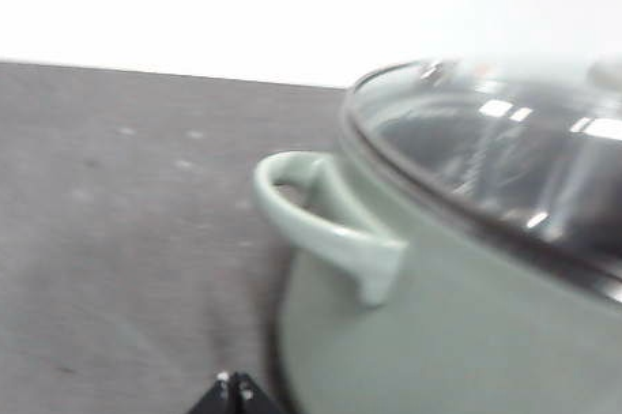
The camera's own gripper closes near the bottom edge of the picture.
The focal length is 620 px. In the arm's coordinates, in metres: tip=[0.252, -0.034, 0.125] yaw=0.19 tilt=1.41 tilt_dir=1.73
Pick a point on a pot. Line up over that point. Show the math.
Pot: pixel (470, 338)
Spot straight below the gripper: below the picture
Offset right in the picture ≈ 0.072 m
Offset up in the picture ≈ 0.048 m
Picture right, in the arm's axes = (cos(yaw), sin(yaw)) = (cos(0.19), sin(0.19)) = (0.982, 0.189)
Picture up, in the arm's axes = (-sin(yaw), cos(yaw)) = (-0.189, 0.982)
Move = offset right * picture right + offset up * picture up = 0.072 * (0.982, 0.189) + 0.048 * (-0.189, 0.982) = (0.062, 0.061) m
Target = tip + move = (0.252, -0.034) + (0.062, 0.061) = (0.314, 0.027) m
Length of the move = sqrt(0.062^2 + 0.061^2) = 0.087 m
Already lined up (within 0.02 m)? 0.087 >= 0.02, so no
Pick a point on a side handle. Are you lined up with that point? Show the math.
Side handle: pixel (330, 228)
Spot straight below the gripper: below the picture
Offset right in the picture ≈ 0.028 m
Offset up in the picture ≈ 0.074 m
Picture right, in the arm's axes = (cos(yaw), sin(yaw)) = (cos(0.19), sin(0.19)) = (0.982, 0.189)
Picture up, in the arm's axes = (-sin(yaw), cos(yaw)) = (-0.189, 0.982)
Move = offset right * picture right + offset up * picture up = 0.028 * (0.982, 0.189) + 0.074 * (-0.189, 0.982) = (0.014, 0.078) m
Target = tip + move = (0.252, -0.034) + (0.014, 0.078) = (0.266, 0.044) m
Length of the move = sqrt(0.014^2 + 0.078^2) = 0.079 m
Lined up (within 0.02 m)? 0.079 >= 0.02, so no
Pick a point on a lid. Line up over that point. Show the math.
Lid: pixel (523, 155)
Spot straight below the gripper: below the picture
Offset right in the picture ≈ 0.143 m
Offset up in the picture ≈ 0.193 m
Picture right, in the arm's axes = (cos(yaw), sin(yaw)) = (cos(0.19), sin(0.19)) = (0.982, 0.189)
Picture up, in the arm's axes = (-sin(yaw), cos(yaw)) = (-0.189, 0.982)
Move = offset right * picture right + offset up * picture up = 0.143 * (0.982, 0.189) + 0.193 * (-0.189, 0.982) = (0.104, 0.217) m
Target = tip + move = (0.252, -0.034) + (0.104, 0.217) = (0.356, 0.183) m
Length of the move = sqrt(0.104^2 + 0.217^2) = 0.241 m
Already lined up (within 0.02 m)? 0.241 >= 0.02, so no
